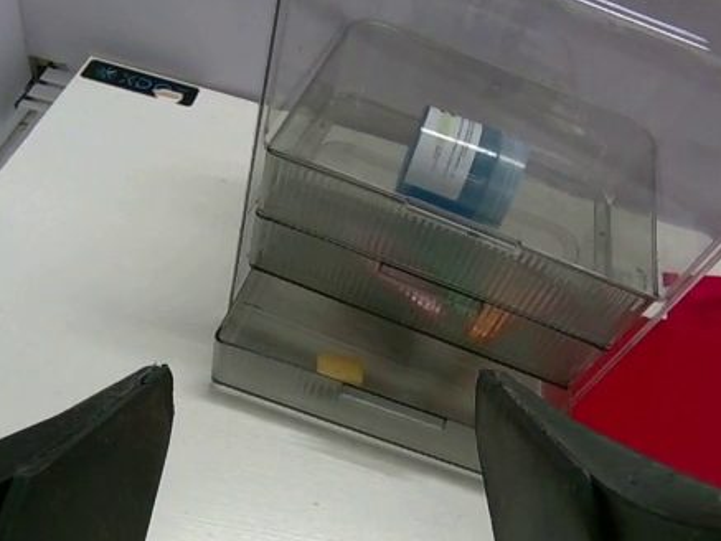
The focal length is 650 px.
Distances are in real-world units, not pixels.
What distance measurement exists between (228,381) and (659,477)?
38.1 cm

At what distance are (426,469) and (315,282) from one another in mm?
150

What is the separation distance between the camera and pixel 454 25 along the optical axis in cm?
36.4

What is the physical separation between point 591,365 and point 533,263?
0.097 metres

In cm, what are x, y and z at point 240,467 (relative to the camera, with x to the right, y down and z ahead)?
(-7.8, 12.7, 40.9)

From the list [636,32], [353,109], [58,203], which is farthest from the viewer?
[58,203]

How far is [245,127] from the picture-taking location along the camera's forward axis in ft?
2.112

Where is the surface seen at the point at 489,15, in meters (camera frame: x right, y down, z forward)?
(0.067, -0.134, 0.349)

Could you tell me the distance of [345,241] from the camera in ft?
1.357

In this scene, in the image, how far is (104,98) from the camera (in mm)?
623

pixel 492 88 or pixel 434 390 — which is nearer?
pixel 492 88

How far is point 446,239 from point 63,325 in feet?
0.889

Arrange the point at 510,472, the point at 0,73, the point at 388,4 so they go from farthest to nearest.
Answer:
the point at 0,73 → the point at 388,4 → the point at 510,472

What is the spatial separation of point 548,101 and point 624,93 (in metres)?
0.050

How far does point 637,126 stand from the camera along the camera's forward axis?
374 millimetres

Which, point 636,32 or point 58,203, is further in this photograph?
point 58,203

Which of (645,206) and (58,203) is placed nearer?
(645,206)

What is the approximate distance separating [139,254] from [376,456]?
0.241 meters

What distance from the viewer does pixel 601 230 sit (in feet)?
1.461

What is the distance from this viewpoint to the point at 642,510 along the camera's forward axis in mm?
67

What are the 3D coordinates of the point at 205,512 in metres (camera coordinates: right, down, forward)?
(-0.095, 0.148, 0.384)

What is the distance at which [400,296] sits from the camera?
437 millimetres

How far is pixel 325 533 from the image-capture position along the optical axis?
0.394 meters
